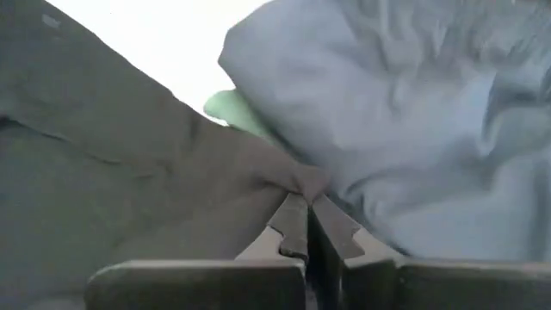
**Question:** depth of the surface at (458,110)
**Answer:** 18.4 cm

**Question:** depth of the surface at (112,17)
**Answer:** 34.5 cm

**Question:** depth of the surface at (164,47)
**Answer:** 33.6 cm

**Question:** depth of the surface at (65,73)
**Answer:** 20.6 cm

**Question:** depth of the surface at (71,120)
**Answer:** 20.0 cm

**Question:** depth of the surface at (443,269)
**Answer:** 3.4 cm

